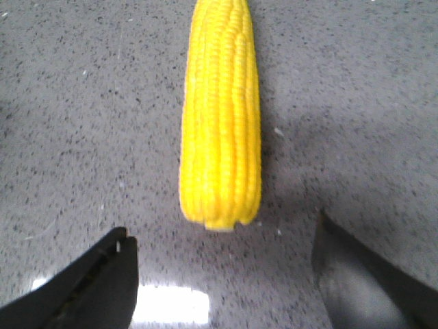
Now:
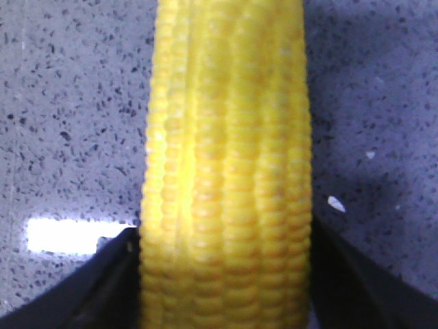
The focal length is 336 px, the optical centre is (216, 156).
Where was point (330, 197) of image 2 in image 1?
[277, 128]
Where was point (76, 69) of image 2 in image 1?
[145, 67]
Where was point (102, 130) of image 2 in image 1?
[157, 97]
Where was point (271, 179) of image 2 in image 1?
[239, 92]
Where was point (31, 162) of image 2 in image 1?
[120, 113]
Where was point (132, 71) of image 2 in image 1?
[173, 68]
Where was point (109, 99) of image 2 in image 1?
[161, 81]
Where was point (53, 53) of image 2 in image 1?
[133, 60]
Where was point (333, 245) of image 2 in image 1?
on the gripper
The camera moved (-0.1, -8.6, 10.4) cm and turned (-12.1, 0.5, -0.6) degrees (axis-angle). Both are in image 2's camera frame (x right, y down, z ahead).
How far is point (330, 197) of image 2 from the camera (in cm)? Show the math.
Same point in image 1: (277, 128)
Lens distortion: small
With the camera's turn undone = (277, 128) rotated by (12.1, -0.5, 0.6) degrees = (277, 55)
Disparity in y = 55 − 197 = -142 px
Pixels from centre = 55 − 156 = -101 px
Depth = (focal length × move down − pixels from centre × move ahead) / disparity = (336 × (-8.6) − (-101) × 10.4) / (-142) = (-2889.6 − (-1050.4)) / (-142) = -1839.2 / (-142) = 13.0 cm
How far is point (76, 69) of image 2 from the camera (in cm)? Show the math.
Same point in image 1: (145, 67)
Lens distortion: small
With the camera's turn undone = (145, 67) rotated by (12.1, -0.5, 0.6) degrees = (137, -16)
Disparity in y = -16 − 69 = -85 px
Pixels from centre = -16 − 156 = -172 px
Depth = (focal length × move down − pixels from centre × move ahead) / disparity = (336 × (-8.6) − (-172) × 10.4) / (-85) = (-2889.6 − (-1788.8)) / (-85) = -1100.8 / (-85) = 13.0 cm
